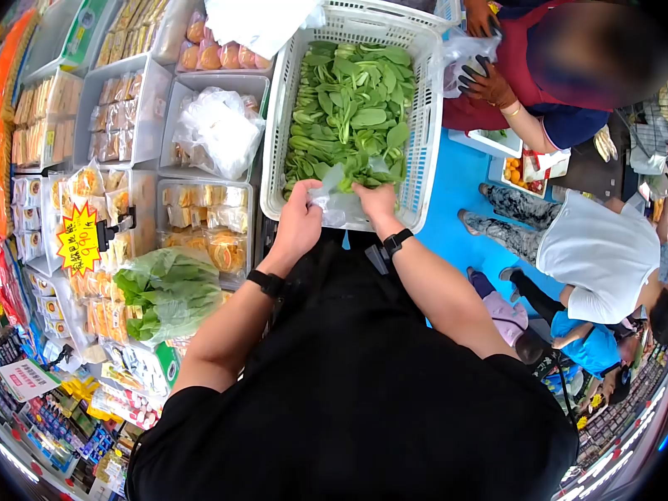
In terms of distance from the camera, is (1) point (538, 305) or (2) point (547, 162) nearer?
(2) point (547, 162)

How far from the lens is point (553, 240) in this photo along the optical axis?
80.3cm

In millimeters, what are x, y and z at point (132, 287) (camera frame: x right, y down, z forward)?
(-453, 89, 443)

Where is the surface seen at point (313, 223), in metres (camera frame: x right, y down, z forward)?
(-0.035, -0.046, 0.434)

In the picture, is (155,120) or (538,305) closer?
(155,120)

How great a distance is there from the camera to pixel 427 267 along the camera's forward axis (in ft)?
1.46

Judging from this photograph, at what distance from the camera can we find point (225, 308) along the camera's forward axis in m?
0.39

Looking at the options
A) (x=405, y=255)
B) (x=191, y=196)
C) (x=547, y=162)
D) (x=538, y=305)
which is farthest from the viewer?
(x=538, y=305)

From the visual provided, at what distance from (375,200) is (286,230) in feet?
0.72

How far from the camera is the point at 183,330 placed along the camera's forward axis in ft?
1.90

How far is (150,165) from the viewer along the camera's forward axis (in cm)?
56.1

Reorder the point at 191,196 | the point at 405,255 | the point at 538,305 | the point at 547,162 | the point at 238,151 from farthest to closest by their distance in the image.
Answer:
the point at 538,305, the point at 547,162, the point at 191,196, the point at 238,151, the point at 405,255

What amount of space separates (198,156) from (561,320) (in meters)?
2.04

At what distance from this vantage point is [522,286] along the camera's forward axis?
5.662 feet

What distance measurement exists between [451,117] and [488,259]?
1.28m

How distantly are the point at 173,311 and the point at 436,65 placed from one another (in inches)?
35.97

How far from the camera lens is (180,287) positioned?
0.54 meters

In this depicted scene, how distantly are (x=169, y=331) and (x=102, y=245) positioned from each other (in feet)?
0.96

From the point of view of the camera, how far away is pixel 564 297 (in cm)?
69.9

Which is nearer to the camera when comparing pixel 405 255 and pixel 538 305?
pixel 405 255

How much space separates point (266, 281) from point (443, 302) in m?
0.30

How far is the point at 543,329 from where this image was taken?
1.25 metres

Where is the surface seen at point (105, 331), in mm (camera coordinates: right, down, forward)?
(-757, 282, 565)
